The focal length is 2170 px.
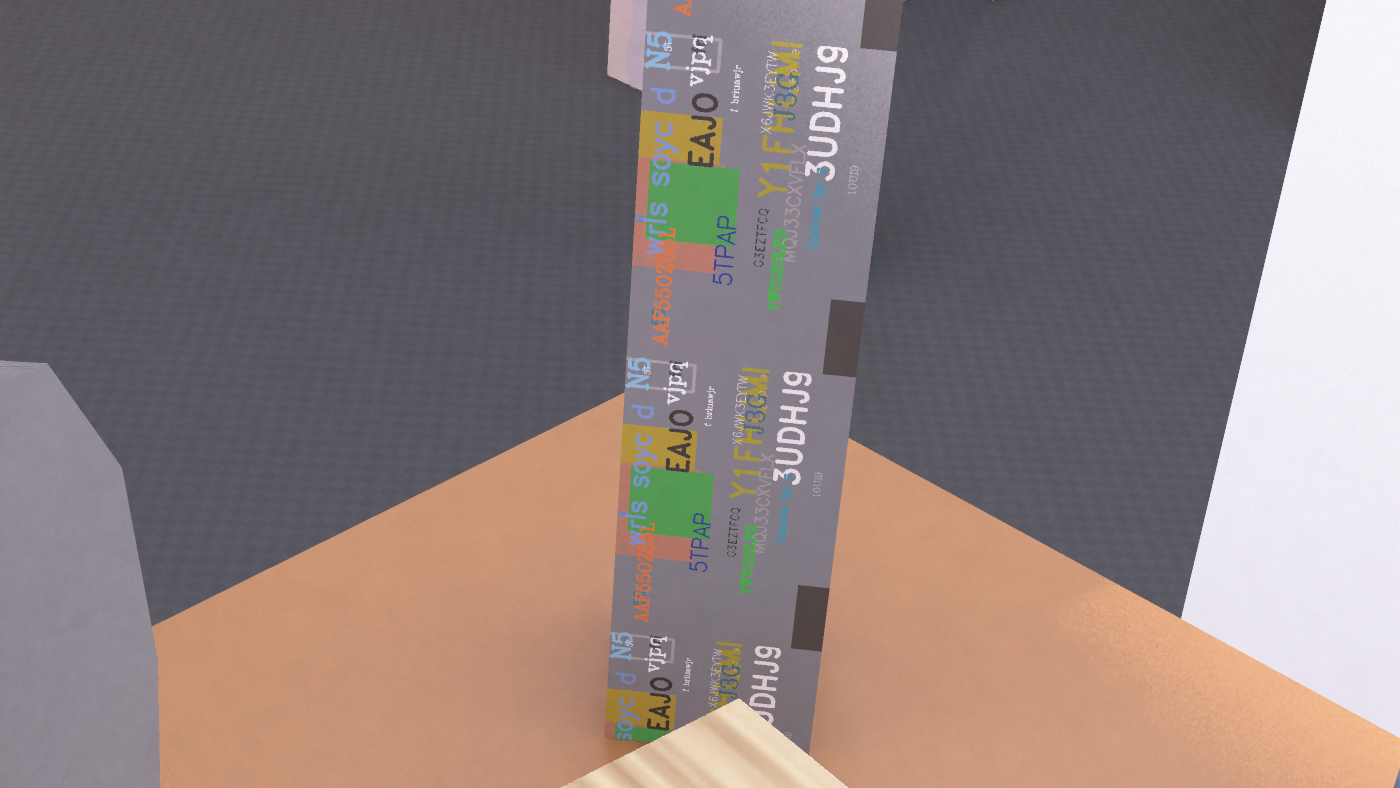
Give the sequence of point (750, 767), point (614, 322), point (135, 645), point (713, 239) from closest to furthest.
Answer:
point (135, 645) < point (750, 767) < point (713, 239) < point (614, 322)

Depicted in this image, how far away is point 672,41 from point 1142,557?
4.754 ft

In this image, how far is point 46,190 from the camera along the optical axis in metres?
2.135

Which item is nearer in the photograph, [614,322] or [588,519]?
[588,519]

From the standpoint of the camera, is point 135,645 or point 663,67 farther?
point 663,67

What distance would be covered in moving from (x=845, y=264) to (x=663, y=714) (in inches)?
4.12

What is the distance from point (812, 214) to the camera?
1.174ft

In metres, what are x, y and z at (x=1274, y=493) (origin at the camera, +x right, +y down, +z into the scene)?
(0.227, 0.039, 0.857)

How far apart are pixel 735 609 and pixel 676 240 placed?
7.8cm

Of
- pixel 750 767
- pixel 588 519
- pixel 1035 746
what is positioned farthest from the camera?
pixel 588 519

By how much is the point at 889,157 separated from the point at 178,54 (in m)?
0.804

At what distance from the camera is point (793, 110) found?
0.348 meters

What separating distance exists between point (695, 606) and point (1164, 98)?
221.0 cm

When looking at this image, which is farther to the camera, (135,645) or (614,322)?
(614,322)

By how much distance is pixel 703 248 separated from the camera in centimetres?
36.3

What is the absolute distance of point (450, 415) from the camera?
1842 mm

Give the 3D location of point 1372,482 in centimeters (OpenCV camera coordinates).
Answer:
(25.6, 3.4, 82.3)

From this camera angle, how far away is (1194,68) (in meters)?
2.593

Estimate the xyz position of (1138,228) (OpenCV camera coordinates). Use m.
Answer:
(0.450, -0.170, 2.226)

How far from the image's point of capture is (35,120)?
2264 mm

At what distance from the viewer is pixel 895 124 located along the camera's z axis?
240.0 centimetres

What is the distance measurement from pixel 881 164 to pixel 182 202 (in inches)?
73.48

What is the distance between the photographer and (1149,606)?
0.471 m
